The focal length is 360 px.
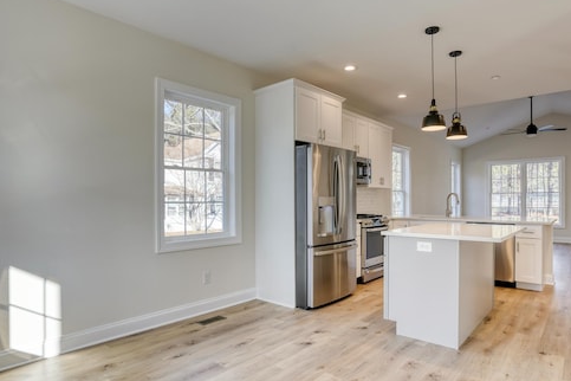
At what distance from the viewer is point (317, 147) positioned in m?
3.90

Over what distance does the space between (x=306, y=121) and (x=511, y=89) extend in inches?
121

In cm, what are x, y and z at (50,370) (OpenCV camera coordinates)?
(-160, 123, 246)

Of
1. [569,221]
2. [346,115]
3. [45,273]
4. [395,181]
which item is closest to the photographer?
[45,273]

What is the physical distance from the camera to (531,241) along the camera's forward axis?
452cm

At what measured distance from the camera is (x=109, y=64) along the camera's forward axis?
3061mm

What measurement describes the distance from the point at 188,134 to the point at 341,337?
2.41 meters

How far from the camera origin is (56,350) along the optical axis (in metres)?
2.70

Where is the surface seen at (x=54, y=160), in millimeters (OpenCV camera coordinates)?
(-1717, -222, 2741)

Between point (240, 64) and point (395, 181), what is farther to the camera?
point (395, 181)

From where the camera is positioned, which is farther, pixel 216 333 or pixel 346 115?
pixel 346 115

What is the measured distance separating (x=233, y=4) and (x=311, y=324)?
283 centimetres

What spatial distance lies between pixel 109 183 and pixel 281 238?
1.81m

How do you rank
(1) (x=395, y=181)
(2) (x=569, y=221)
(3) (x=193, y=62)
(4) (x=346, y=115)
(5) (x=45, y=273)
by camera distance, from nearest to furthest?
(5) (x=45, y=273) < (3) (x=193, y=62) < (4) (x=346, y=115) < (1) (x=395, y=181) < (2) (x=569, y=221)

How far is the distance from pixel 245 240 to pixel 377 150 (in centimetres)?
286

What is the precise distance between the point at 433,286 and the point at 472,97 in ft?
12.0

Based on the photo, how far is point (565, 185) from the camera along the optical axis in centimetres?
899

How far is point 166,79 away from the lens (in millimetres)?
3422

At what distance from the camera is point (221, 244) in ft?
12.7

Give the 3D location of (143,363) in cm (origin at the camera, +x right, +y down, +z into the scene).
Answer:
(-100, 123, 255)

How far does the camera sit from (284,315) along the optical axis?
143 inches

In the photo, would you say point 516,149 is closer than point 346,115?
No

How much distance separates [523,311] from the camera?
12.0 feet
